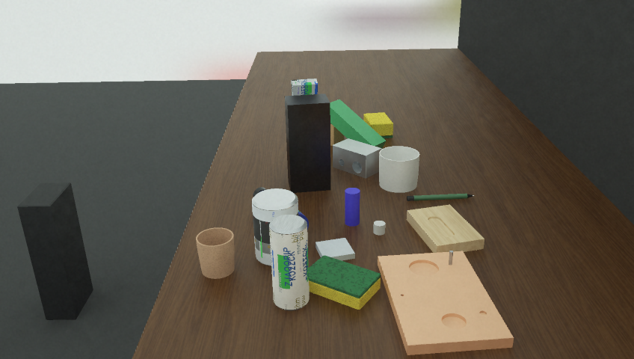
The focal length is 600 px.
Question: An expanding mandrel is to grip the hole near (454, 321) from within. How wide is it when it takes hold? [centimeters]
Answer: 3.4

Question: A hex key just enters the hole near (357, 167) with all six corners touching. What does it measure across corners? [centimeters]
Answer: 2.7

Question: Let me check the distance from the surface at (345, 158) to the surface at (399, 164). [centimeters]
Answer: 15.5

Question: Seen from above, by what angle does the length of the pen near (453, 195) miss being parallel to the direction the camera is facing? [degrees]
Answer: 87

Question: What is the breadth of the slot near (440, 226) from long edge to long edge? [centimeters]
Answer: 2.4

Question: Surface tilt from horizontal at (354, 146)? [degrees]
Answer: 1

